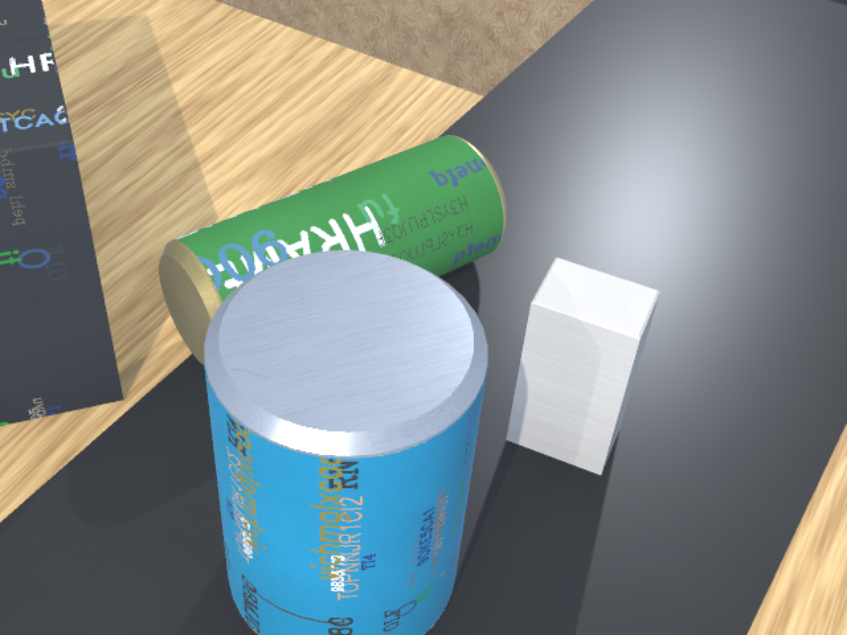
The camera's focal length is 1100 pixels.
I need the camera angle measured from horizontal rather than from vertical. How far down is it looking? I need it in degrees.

44

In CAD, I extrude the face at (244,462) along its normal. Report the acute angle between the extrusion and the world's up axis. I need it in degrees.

90

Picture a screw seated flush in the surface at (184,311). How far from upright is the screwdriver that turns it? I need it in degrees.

90

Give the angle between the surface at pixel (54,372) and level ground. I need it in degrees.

90

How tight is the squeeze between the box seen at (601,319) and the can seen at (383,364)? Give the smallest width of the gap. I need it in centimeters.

4.3

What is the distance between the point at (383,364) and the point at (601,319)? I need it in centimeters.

9.9

